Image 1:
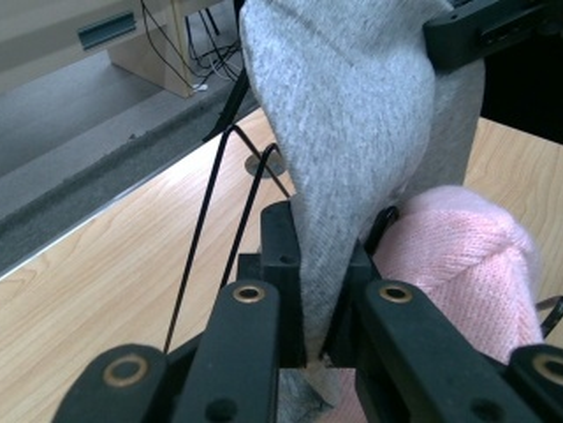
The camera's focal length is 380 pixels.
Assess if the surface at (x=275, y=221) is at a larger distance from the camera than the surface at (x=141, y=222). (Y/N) N
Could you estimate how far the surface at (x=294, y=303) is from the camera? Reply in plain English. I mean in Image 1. The estimated depth of the surface at (x=294, y=303) from the camera is 3.3 in.
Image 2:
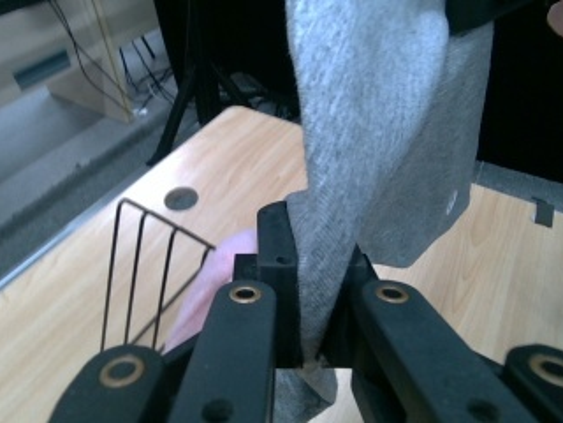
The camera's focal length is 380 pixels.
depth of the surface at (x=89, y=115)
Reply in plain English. The surface at (x=89, y=115) is at a depth of 68.4 in.
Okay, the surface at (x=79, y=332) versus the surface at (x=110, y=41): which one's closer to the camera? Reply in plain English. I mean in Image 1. In the comparison between the surface at (x=79, y=332) and the surface at (x=110, y=41), the closer to the camera is the surface at (x=79, y=332).
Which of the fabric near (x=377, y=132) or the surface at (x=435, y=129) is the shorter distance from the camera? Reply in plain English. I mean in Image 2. The nearer to the camera, of the fabric near (x=377, y=132) and the surface at (x=435, y=129), is the fabric near (x=377, y=132).
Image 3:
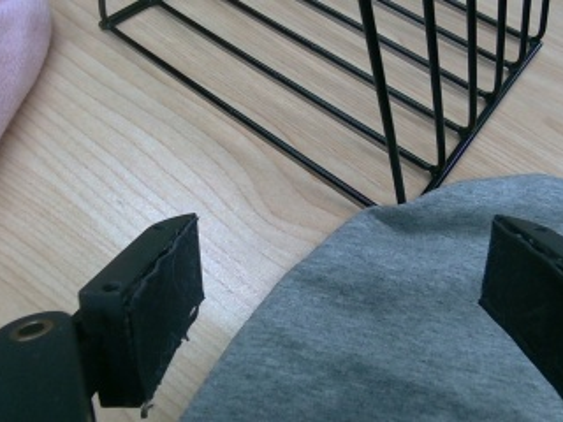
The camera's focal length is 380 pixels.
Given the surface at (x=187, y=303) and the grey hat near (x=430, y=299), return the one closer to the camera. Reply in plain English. When the surface at (x=187, y=303) and the grey hat near (x=430, y=299) are compared by distance to the camera, the closer is the surface at (x=187, y=303).
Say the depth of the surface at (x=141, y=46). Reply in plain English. The estimated depth of the surface at (x=141, y=46) from the camera is 8.1 in.
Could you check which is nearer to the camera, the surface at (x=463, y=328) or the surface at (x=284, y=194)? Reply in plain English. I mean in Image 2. Looking at the surface at (x=463, y=328) and the surface at (x=284, y=194), the camera sits closer to the surface at (x=463, y=328).
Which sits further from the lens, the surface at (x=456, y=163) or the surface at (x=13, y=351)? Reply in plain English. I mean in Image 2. Out of the surface at (x=13, y=351) and the surface at (x=456, y=163), the one further from the camera is the surface at (x=13, y=351).
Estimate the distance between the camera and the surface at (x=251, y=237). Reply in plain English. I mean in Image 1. The camera sees the surface at (x=251, y=237) at a depth of 14.7 in.
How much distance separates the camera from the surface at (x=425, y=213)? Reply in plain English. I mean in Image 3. The depth at the surface at (x=425, y=213) is 5.6 in.
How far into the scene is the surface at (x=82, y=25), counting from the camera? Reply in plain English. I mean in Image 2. The surface at (x=82, y=25) is at a depth of 53.2 in.
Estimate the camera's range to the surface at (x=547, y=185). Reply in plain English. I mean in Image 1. From the lens, the surface at (x=547, y=185) is about 16.7 in away.
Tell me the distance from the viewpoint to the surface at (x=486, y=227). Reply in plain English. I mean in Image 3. The surface at (x=486, y=227) appears at a camera distance of 5.7 in.
